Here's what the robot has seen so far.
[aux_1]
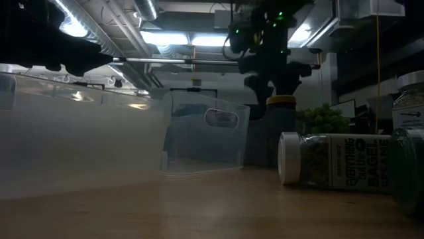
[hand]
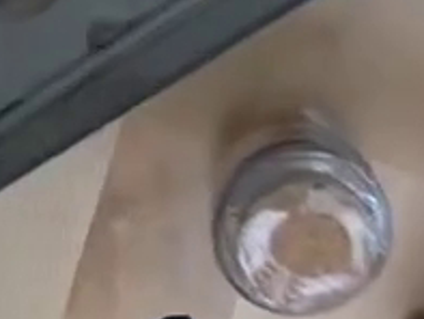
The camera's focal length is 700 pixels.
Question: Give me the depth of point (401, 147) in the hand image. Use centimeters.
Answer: 19.3

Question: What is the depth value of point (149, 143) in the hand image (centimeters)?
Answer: 19.6

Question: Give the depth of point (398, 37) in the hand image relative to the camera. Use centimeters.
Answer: 18.6

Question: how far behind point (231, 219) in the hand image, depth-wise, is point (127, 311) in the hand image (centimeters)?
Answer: 6.6

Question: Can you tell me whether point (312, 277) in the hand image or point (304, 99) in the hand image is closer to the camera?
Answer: point (312, 277) in the hand image

